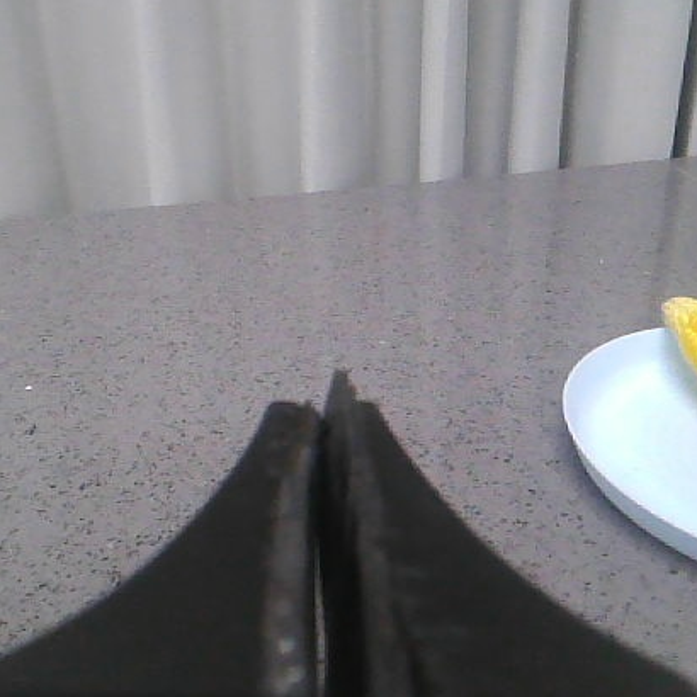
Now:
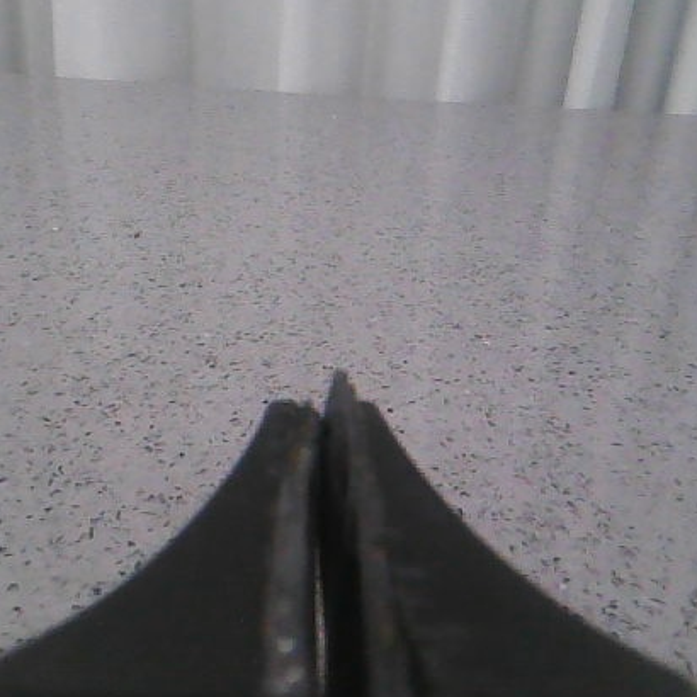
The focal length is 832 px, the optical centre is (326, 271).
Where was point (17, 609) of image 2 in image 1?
out of view
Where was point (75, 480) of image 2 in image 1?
out of view
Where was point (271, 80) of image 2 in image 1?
[144, 196]
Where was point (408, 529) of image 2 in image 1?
on the gripper
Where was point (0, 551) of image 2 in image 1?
out of view
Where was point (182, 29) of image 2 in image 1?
[50, 161]
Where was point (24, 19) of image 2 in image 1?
out of view
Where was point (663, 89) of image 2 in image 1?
[505, 150]
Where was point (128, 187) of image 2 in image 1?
[19, 369]
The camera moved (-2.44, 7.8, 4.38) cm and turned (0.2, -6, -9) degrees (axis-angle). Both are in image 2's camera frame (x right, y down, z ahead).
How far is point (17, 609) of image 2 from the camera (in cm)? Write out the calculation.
Same point in image 1: out of view, so can't triangulate
Depth: about 19.0 cm
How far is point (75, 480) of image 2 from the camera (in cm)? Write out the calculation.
Same point in image 1: out of view, so can't triangulate
Depth: about 23.1 cm
